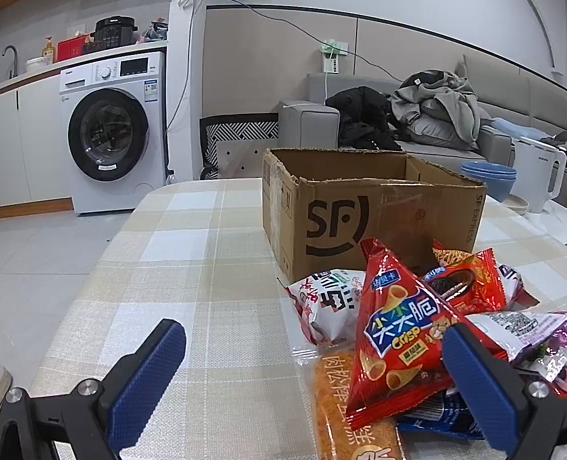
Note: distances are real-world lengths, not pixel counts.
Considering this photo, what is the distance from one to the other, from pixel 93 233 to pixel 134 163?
536mm

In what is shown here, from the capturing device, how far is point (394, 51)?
2.583 metres

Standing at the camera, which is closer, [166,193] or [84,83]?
[166,193]

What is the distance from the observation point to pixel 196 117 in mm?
2164

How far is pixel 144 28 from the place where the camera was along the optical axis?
211.1 centimetres

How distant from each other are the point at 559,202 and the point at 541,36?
3676 millimetres

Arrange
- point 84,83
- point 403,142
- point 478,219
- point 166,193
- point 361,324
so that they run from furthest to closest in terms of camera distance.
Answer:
point 403,142, point 84,83, point 166,193, point 478,219, point 361,324

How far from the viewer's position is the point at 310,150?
0.459m

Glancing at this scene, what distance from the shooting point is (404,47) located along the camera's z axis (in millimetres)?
2574

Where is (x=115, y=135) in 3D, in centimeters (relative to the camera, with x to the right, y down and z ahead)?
(-118.0, -65.0, 183.4)

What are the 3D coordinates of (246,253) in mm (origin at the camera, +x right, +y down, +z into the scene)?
(-53, 34, 440)

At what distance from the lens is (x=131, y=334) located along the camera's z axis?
0.926 ft

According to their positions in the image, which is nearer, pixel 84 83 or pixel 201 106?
pixel 84 83

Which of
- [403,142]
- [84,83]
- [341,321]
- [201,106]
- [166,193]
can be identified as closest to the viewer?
[341,321]

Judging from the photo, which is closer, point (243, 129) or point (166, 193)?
point (166, 193)

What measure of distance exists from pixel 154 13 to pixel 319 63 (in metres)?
1.637

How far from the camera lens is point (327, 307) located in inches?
10.09

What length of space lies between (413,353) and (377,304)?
4.0 centimetres

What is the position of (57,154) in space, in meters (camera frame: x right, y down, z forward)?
(-1.751, -0.575, 1.837)

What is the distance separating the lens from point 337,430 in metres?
0.164

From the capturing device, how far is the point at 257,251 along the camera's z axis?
0.444 metres

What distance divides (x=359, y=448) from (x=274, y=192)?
0.305 meters

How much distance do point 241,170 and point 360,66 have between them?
1.533m
